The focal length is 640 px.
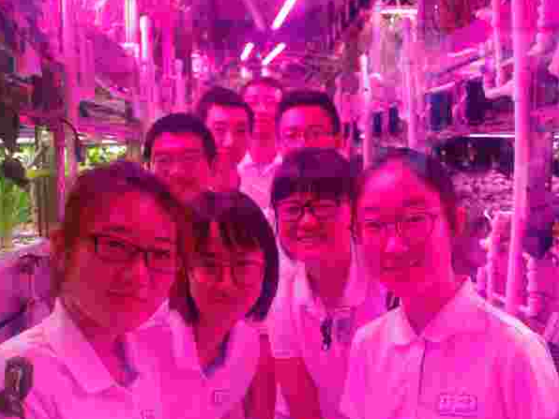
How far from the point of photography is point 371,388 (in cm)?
102

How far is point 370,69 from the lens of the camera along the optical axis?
2261 mm

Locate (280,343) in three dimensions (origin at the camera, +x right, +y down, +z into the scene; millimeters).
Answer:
(2, 228, 1080)

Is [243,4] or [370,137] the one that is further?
[370,137]

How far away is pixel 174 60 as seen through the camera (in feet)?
4.91

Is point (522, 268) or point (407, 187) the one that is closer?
point (407, 187)

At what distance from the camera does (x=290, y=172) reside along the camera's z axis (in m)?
1.02

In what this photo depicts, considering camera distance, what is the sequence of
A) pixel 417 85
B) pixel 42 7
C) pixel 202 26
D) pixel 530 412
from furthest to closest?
pixel 417 85 → pixel 202 26 → pixel 42 7 → pixel 530 412

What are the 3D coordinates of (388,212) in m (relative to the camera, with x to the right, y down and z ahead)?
(0.15, 0.00, 0.89)

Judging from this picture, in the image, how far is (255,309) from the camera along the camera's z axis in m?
1.02

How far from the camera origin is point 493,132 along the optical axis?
1.65 m

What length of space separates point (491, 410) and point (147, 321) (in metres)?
0.51

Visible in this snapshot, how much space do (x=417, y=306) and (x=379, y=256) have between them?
133mm

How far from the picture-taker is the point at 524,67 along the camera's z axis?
132 centimetres

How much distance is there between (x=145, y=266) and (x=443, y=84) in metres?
1.36

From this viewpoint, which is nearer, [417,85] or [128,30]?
[128,30]

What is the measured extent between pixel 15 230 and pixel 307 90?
2.05ft

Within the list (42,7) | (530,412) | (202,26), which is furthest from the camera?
(202,26)

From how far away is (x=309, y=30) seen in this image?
1455mm

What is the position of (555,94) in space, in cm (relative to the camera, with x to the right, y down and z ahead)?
(54, -23, 131)

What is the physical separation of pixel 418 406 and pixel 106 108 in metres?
0.79

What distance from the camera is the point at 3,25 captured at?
110cm

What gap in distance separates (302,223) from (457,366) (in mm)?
314
